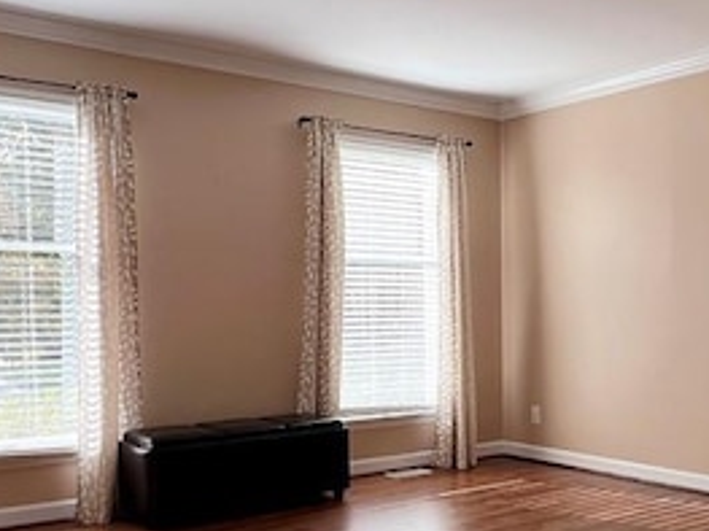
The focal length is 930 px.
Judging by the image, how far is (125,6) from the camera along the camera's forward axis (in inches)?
200

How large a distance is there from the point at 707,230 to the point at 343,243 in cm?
230

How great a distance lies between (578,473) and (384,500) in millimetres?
1456

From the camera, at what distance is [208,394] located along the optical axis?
5.82 metres

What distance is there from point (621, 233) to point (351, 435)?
2.26 m

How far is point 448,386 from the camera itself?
6.55 m

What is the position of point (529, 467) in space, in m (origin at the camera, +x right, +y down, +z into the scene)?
(1.24, 1.44, 6.44)

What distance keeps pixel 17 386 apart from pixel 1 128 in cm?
133

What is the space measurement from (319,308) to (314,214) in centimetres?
59

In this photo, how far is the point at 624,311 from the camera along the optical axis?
592 centimetres

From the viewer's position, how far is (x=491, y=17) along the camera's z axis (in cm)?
486

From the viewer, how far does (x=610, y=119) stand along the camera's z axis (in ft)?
19.9

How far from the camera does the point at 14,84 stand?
17.4ft

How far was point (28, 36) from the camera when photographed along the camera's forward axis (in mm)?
5379

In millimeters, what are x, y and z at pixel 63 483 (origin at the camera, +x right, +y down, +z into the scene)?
(-1531, 1202, 5385)

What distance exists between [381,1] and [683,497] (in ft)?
10.6

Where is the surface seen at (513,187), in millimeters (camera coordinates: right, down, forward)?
(1186, -573, 6885)

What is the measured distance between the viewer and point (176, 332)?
5.71 m
